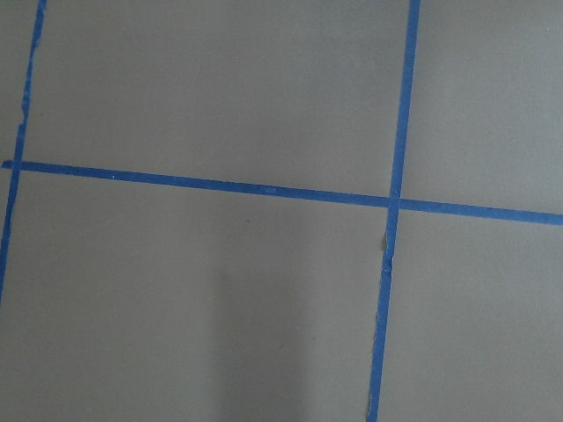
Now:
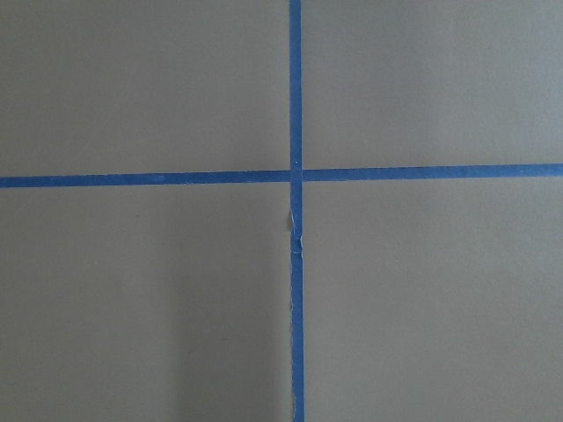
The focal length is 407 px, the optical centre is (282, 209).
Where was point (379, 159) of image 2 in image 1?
[470, 198]
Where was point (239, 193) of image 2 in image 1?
[341, 212]
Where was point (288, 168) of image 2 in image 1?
[387, 195]
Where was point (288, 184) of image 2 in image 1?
[385, 209]
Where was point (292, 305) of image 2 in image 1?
[377, 316]
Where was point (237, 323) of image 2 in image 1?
[326, 326]
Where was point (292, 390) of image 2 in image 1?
[369, 391]
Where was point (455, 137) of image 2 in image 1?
[540, 187]
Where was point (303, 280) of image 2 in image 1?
[390, 296]
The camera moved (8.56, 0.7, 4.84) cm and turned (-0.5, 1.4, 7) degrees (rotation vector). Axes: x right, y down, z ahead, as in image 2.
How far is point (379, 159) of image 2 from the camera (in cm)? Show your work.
In image 1: (470, 198)
Lens distortion: small
With the camera's turn undone = (470, 198) rotated by (0.5, -1.4, -7) degrees = (455, 173)
Parallax in x = 455 - 379 = 76 px
Pixels from centre = 455 - 282 = 173 px
Depth = (focal length * move right - pixels from centre * move ahead) / parallax = (407 * 8.56 - 173 * 4.84) / 76 = (3483.92 - 837.32) / 76 = 2646.6 / 76 = 34.8 cm
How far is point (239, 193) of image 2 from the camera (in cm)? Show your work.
In image 1: (341, 212)
Lens distortion: small
With the camera's turn undone = (341, 212) rotated by (0.5, -1.4, -7) degrees = (331, 202)
Parallax in x = 331 - 239 = 92 px
Pixels from centre = 331 - 282 = 49 px
Depth = (focal length * move right - pixels from centre * move ahead) / parallax = (407 * 8.56 - 49 * 4.84) / 92 = (3483.92 - 237.16) / 92 = 3246.76 / 92 = 35.3 cm
